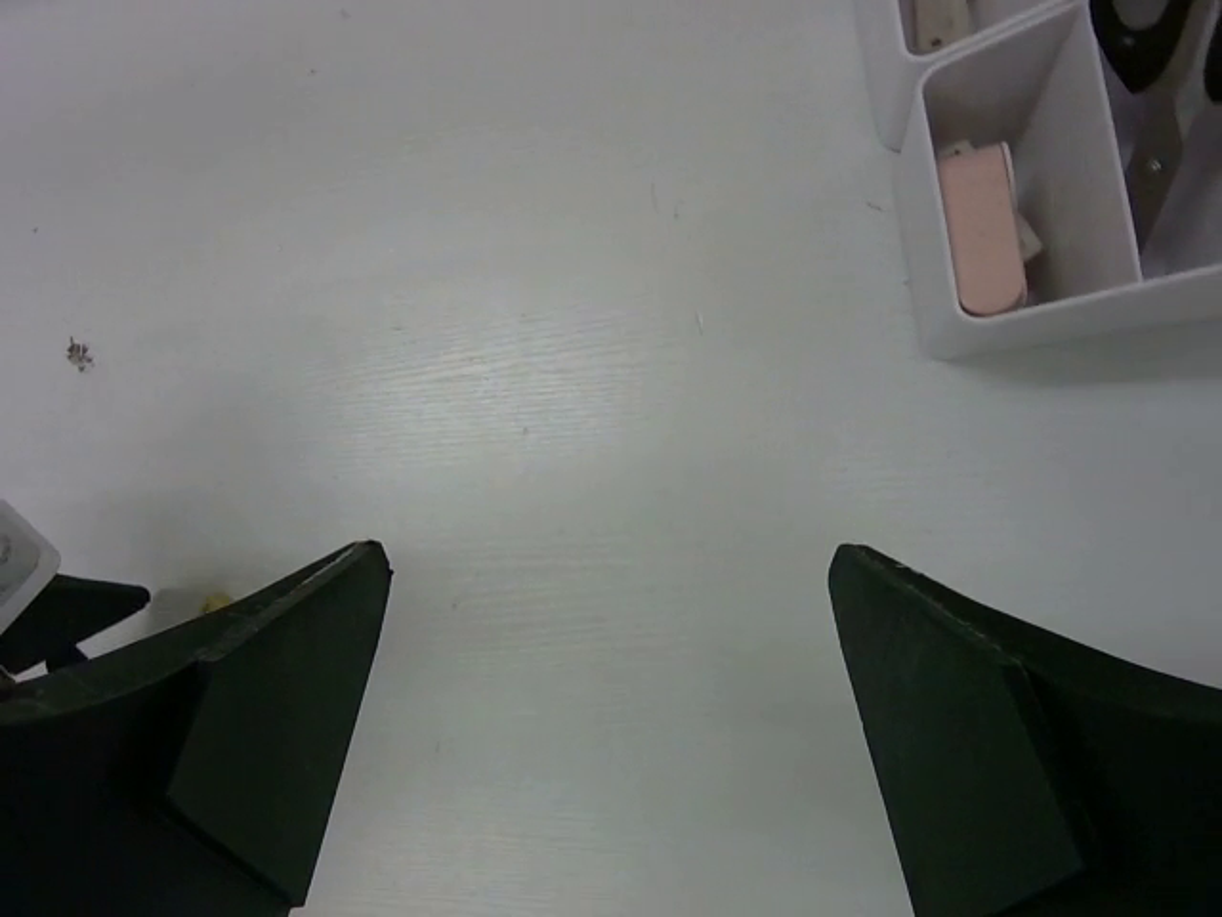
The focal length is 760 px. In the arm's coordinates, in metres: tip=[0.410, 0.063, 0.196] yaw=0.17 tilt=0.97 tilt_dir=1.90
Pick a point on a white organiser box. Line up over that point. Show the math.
White organiser box: at (1033, 86)
Going straight down, the gripper lands at: (708, 542)
Offset right in the picture ≈ 0.127 m
Offset up in the picture ≈ 0.164 m
Picture right, in the arm's axes = (cos(yaw), sin(yaw)) = (cos(0.17), sin(0.17)) = (0.986, 0.169)
Picture up, in the arm's axes = (-sin(yaw), cos(yaw)) = (-0.169, 0.986)
Move = offset right · picture right + offset up · picture up = 0.127 · (0.986, 0.169) + 0.164 · (-0.169, 0.986) = (0.098, 0.183) m
New position = tip + move = (0.410, 0.063) + (0.098, 0.183) = (0.508, 0.246) m
Distance to move = √(0.098² + 0.183²) = 0.208 m
Lined up before the move (within 0.02 m)? 0.208 ≥ 0.02, so no
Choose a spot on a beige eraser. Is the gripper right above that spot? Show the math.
Beige eraser: at (978, 195)
Going straight down, the gripper lands at: (708, 542)
Offset right in the picture ≈ 0.103 m
Offset up in the picture ≈ 0.121 m
Picture right, in the arm's axes = (cos(yaw), sin(yaw)) = (cos(0.17), sin(0.17)) = (0.986, 0.169)
Picture up, in the arm's axes = (-sin(yaw), cos(yaw)) = (-0.169, 0.986)
Move = offset right · picture right + offset up · picture up = 0.103 · (0.986, 0.169) + 0.121 · (-0.169, 0.986) = (0.081, 0.137) m
New position = tip + move = (0.410, 0.063) + (0.081, 0.137) = (0.491, 0.200) m
Distance to move = √(0.081² + 0.137²) = 0.159 m
Lined up (within 0.02 m)? 0.159 ≥ 0.02, so no
